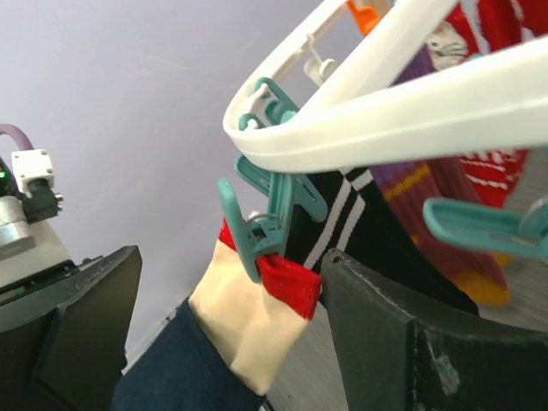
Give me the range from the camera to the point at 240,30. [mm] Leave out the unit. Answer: 651
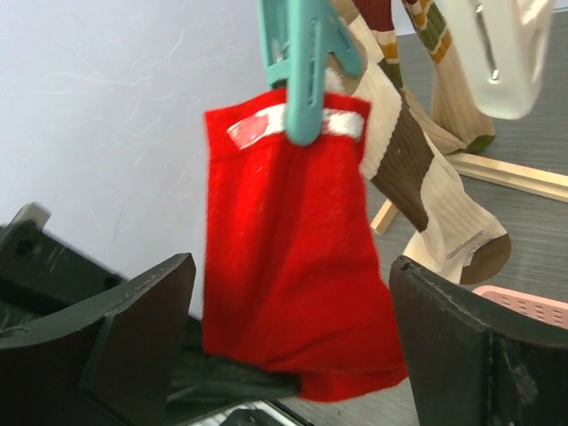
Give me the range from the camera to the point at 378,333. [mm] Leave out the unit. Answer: 147
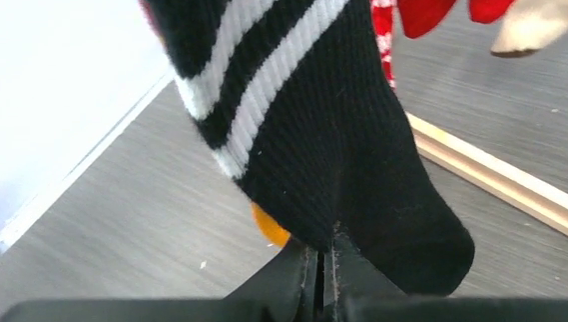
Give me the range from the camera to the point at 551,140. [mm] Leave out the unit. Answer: 422
